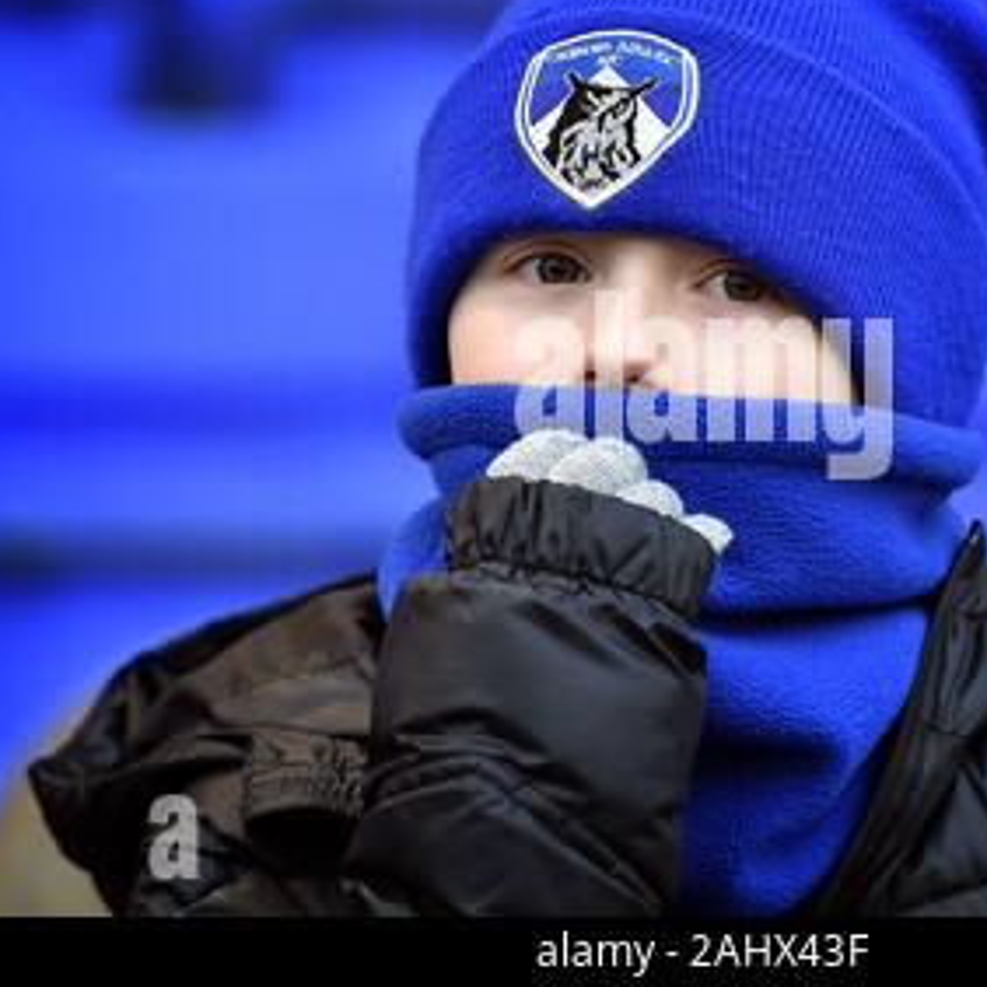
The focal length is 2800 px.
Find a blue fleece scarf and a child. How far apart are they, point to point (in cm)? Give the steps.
Blue fleece scarf: pixel (757, 610), depth ≈ 97.3 cm
Child: pixel (684, 519), depth ≈ 93.5 cm
Difference across the image ≈ 4.1 cm
Depth difference = 97.3 - 93.5 = 3.8 cm
Distance = √(difference across the image² + depth difference²) = √(4.1² + 3.8²) = 5.6 cm
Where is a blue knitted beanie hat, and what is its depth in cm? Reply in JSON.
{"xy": [743, 138], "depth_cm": 100.1}
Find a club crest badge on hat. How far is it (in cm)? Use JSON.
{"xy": [603, 110], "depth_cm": 99.9}
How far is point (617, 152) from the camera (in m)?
0.989
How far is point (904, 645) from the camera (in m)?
1.018
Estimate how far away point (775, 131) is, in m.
1.007
